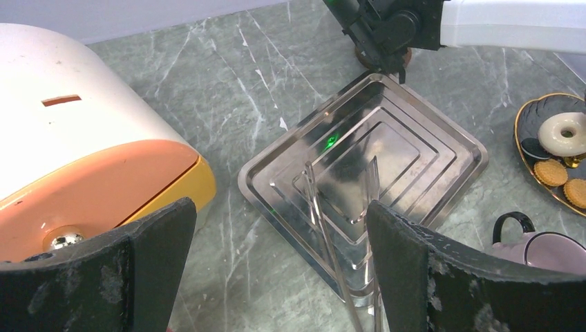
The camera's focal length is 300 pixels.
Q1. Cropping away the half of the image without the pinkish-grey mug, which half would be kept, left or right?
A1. Right

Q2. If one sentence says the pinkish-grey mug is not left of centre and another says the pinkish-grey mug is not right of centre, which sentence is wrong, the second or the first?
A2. The second

